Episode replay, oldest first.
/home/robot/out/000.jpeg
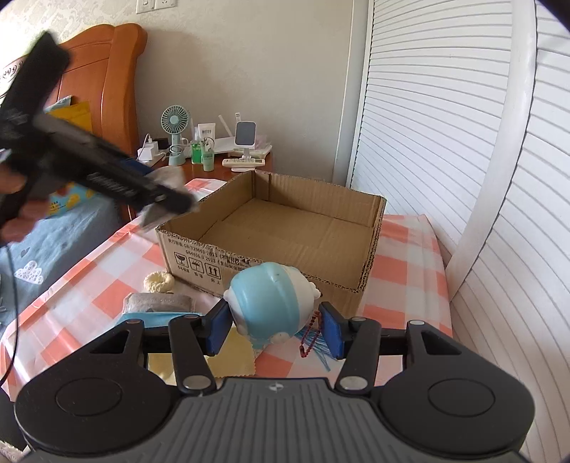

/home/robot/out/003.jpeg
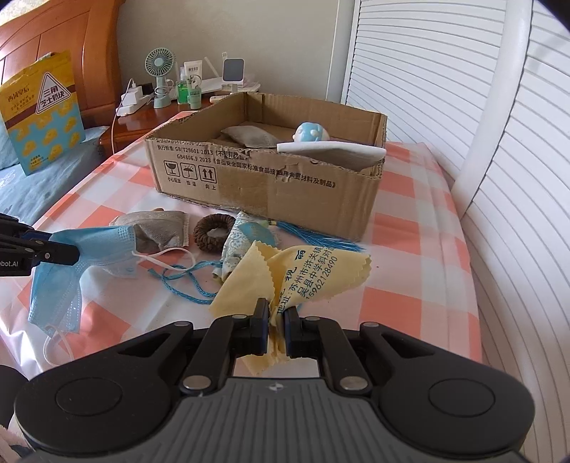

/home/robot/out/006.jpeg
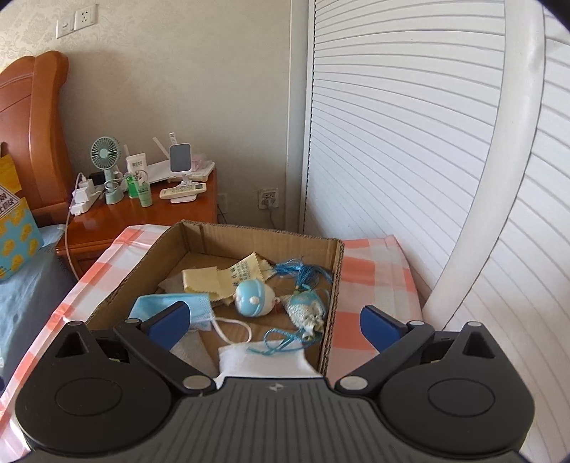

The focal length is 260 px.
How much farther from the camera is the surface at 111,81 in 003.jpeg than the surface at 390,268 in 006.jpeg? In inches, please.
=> 9in
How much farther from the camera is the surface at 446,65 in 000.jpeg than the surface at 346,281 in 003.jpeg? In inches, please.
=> 9in
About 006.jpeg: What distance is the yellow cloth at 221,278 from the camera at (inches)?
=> 15in
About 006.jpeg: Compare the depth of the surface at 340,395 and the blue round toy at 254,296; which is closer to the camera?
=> the surface at 340,395
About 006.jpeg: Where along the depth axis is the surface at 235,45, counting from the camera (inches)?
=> 27in
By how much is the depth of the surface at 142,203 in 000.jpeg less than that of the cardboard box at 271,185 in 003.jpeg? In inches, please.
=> 3in
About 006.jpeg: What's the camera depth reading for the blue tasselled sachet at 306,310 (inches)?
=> 12in
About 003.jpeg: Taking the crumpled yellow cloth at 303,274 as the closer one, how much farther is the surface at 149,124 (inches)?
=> 20in
